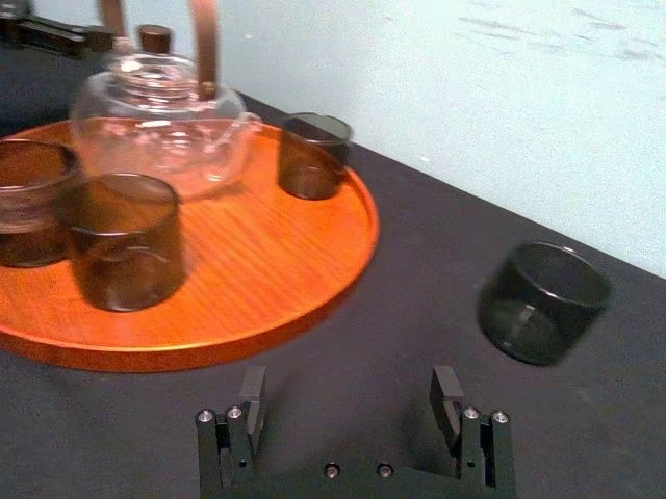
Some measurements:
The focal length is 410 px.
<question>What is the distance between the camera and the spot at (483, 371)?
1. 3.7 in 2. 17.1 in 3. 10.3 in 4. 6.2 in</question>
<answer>3</answer>
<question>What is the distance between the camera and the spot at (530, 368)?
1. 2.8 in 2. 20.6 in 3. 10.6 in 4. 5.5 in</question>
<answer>3</answer>
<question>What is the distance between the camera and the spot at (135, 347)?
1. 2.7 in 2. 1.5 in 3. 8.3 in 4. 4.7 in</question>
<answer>3</answer>
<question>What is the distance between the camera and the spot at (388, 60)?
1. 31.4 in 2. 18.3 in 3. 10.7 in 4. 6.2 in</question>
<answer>2</answer>
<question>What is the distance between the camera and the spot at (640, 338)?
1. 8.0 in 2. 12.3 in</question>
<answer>2</answer>
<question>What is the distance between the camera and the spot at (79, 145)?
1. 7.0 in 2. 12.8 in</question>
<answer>2</answer>
